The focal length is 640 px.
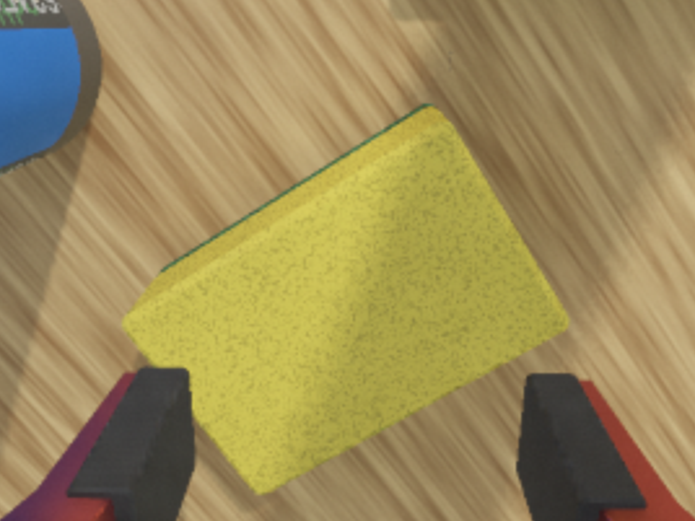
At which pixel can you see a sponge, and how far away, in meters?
(348, 301), 0.159 meters

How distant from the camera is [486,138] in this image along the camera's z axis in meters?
0.180

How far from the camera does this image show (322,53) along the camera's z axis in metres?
0.172

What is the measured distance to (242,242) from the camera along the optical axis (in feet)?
0.516

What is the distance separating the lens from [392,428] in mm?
215

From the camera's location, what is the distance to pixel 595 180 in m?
0.184
